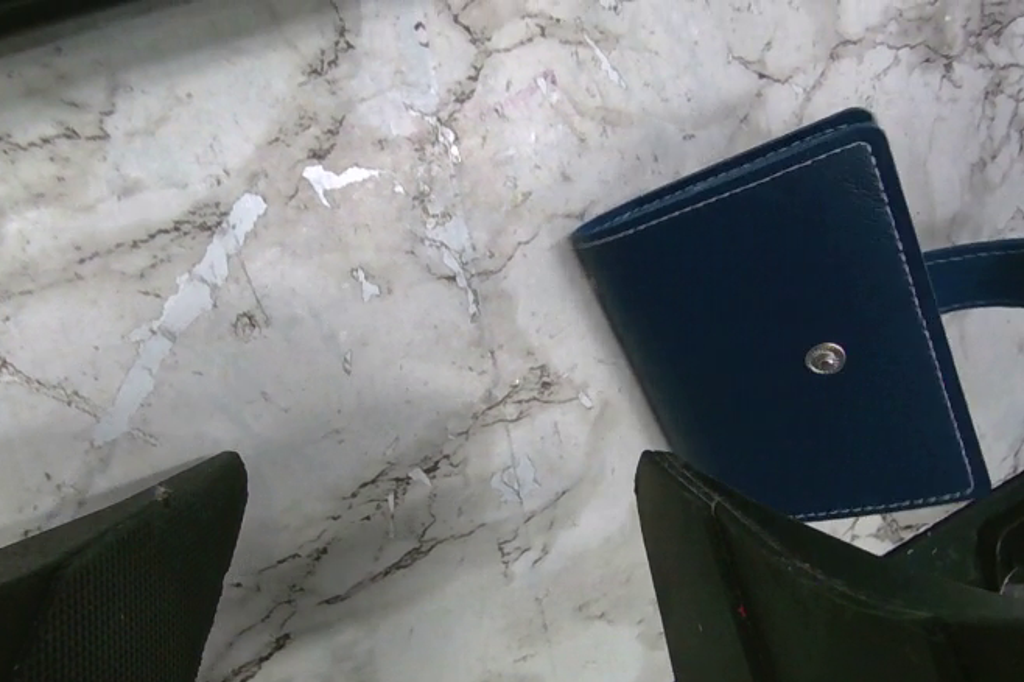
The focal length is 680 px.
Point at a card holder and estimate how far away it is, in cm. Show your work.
Location: (761, 276)
Edge pixels: (660, 189), (973, 426)
Size in pixels = sqrt((973 - 660)^2 + (426 - 189)^2) = 393 px
Real size: about 10.2 cm
Depth = focal length * real size / size in pixels = 680 * 10.2 / 393 = 17.6 cm
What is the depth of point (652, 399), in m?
0.201
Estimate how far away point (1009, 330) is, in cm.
30.5
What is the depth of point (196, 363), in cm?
14.8
